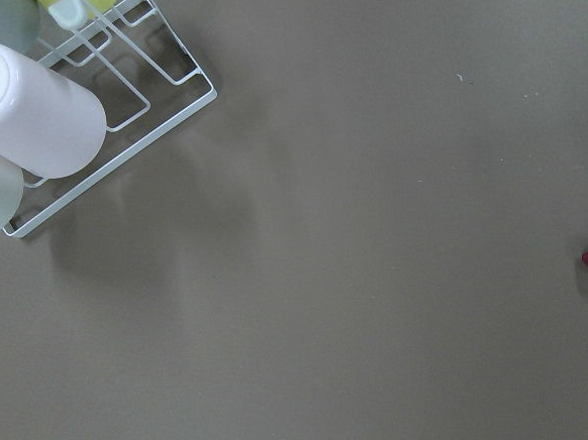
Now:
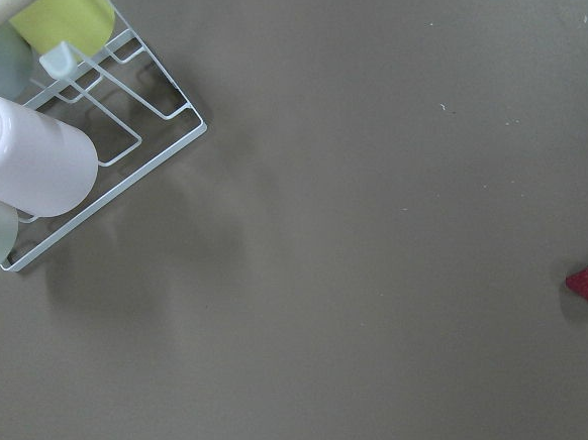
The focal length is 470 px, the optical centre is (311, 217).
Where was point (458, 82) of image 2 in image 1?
[476, 52]
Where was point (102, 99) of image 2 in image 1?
[111, 62]
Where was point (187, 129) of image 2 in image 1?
[196, 96]
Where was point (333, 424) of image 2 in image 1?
[342, 397]
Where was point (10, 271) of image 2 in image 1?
[14, 237]
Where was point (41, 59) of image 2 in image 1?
[51, 8]
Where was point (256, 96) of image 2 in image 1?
[268, 63]
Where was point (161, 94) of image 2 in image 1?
[170, 59]
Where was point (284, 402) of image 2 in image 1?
[292, 373]
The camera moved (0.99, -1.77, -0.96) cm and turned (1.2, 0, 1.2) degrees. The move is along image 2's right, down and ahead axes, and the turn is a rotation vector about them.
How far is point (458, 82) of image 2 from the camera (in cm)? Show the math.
Match in image 1: (476, 52)
Lens distortion: small
Without the rotation = (476, 52) rotated by (-1.2, 0, -1.2) degrees = (471, 60)
Disparity in y = 60 - 82 = -22 px
Pixels from centre = 60 - 217 = -157 px
Depth = (focal length * move down - pixels from centre * move ahead) / disparity = (470 * (-1.77) - (-157) * (-0.96)) / (-22) = (-831.9 - 150.72) / (-22) = -982.62 / (-22) = 44.7 cm
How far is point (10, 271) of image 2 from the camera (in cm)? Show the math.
Match in image 1: (14, 237)
Lens distortion: small
Without the rotation = (14, 237) rotated by (-1.2, 0, -1.2) degrees = (14, 253)
Disparity in y = 253 - 271 = -18 px
Pixels from centre = 253 - 217 = 36 px
Depth = (focal length * move down - pixels from centre * move ahead) / disparity = (470 * (-1.77) - 36 * (-0.96)) / (-18) = (-831.9 - (-34.56)) / (-18) = -797.34 / (-18) = 44.3 cm
